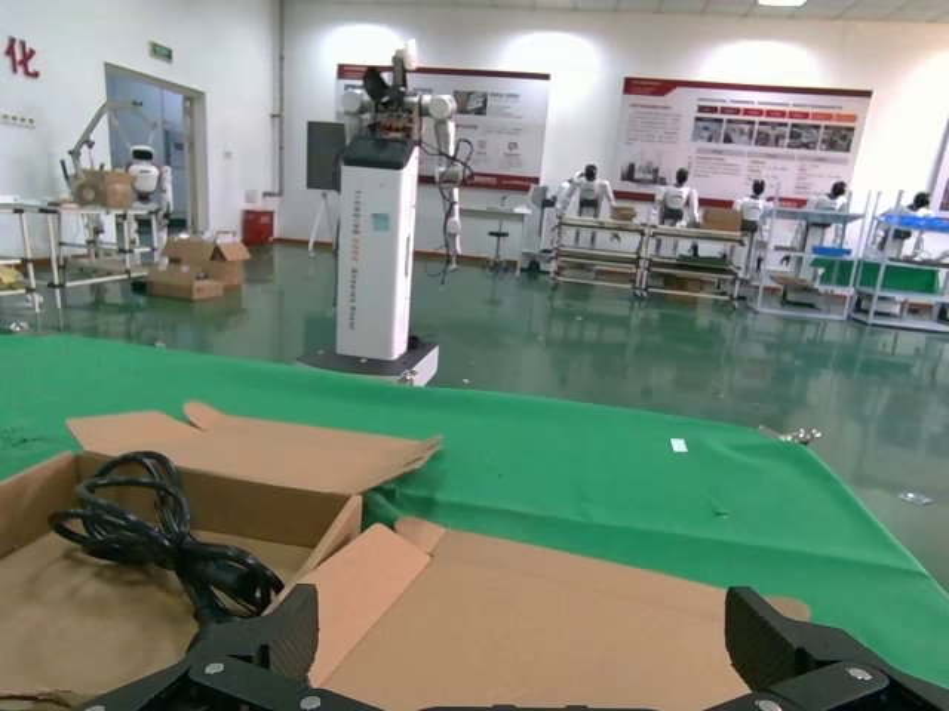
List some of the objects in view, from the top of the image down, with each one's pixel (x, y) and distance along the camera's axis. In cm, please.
1. green exit sign: [157, 51], 536.8 cm
2. wall poster board: [503, 116], 648.1 cm
3. wall poster board: [802, 141], 615.0 cm
4. white robot: [380, 166], 241.5 cm
5. brown cardboard box: [107, 188], 422.9 cm
6. white robot: [592, 191], 615.1 cm
7. white robot: [676, 205], 620.4 cm
8. brown cardboard box: [724, 219], 604.5 cm
9. red box: [258, 225], 673.7 cm
10. brown cardboard box: [223, 262], 492.5 cm
11. metal workbench: [614, 268], 622.6 cm
12. metal workbench: [730, 271], 595.6 cm
13. brown cardboard box: [183, 282], 456.7 cm
14. brown cardboard box: [286, 495], 44.7 cm
15. black power cable: [223, 582], 35.2 cm
16. brown cardboard box: [420, 615], 36.2 cm

